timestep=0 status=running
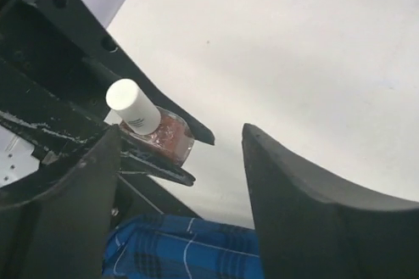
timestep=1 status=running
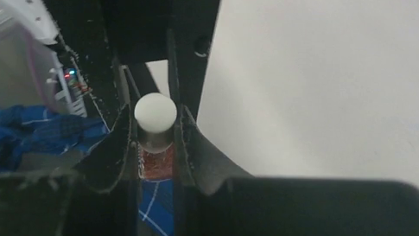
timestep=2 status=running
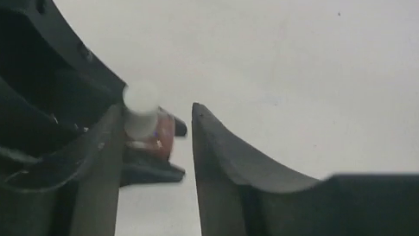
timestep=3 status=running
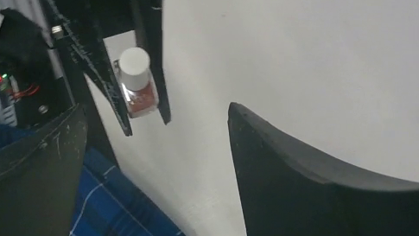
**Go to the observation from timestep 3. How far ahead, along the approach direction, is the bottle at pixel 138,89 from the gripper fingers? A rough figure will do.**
3 cm

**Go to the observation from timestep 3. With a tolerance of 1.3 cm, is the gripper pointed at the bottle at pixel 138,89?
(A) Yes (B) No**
B

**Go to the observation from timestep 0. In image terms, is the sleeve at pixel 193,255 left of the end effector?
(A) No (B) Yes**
A

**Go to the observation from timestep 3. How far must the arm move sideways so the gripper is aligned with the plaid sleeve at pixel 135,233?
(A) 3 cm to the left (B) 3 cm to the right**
A

